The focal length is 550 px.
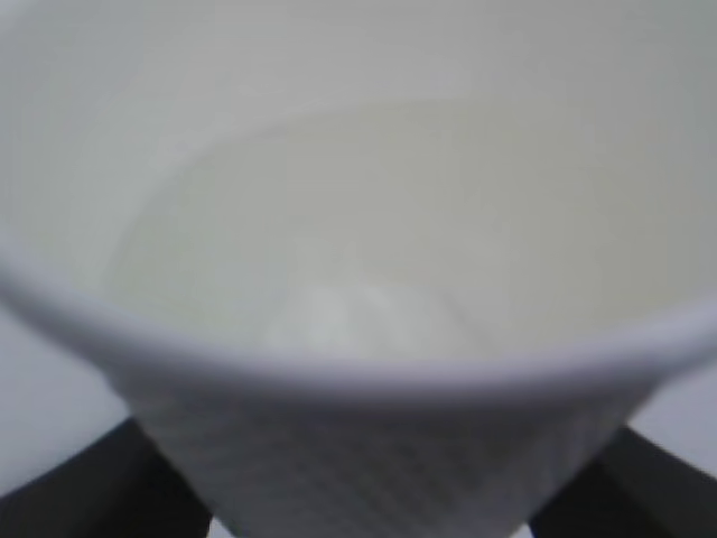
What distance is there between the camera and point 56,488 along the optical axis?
0.228 ft

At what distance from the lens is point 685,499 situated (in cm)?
6.7

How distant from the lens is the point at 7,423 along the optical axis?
30.2 cm

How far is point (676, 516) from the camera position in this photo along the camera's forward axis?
6.5cm

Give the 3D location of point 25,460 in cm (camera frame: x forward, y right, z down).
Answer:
(32.0, -19.2, 12.0)

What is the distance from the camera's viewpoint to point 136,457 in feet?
0.255

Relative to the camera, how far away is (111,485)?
0.071m

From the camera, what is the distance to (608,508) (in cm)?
7.5

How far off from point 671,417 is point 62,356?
13.49 inches

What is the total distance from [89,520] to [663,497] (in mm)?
69

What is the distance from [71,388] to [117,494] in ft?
0.927

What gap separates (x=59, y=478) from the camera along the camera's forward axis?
72 millimetres

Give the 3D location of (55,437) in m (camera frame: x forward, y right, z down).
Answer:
(0.325, -0.177, 0.109)

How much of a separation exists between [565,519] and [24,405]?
30.7cm

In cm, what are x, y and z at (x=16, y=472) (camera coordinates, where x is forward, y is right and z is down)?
(32.0, -19.8, 12.8)

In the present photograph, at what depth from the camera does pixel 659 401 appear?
0.325 meters

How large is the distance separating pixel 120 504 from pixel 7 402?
0.280m
